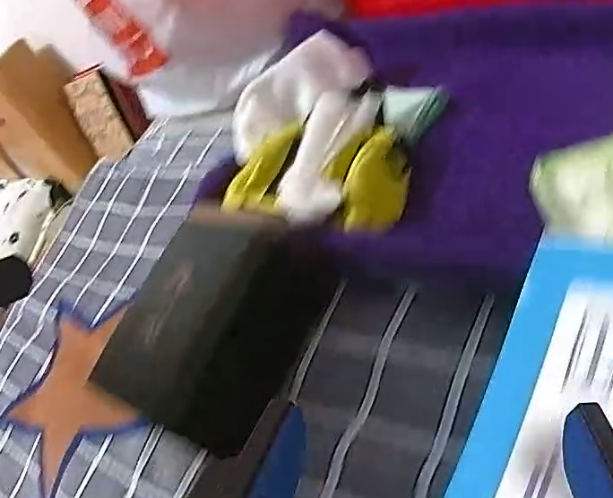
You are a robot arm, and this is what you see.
Point (187, 40) — depth in cm? No need to be exact. Answer: 43 centimetres
Estimate how far from the lens point (560, 189) is. [cm] No need to be exact. Answer: 22 centimetres
What depth does the camera see point (582, 305) at in cm? No need to be exact. Answer: 16 centimetres
Please report the distance between the lens and point (154, 224). [cm] No need to be exact. Answer: 46 centimetres
Report the depth value at point (445, 403). [cm] No need to be exact. Answer: 23 centimetres
What's the range from the camera to point (118, 358) in cm? No need to be exact. Answer: 27 centimetres
How far away does point (162, 13) sit from the point where this was shot in cm? No need to be exact. Answer: 40 centimetres
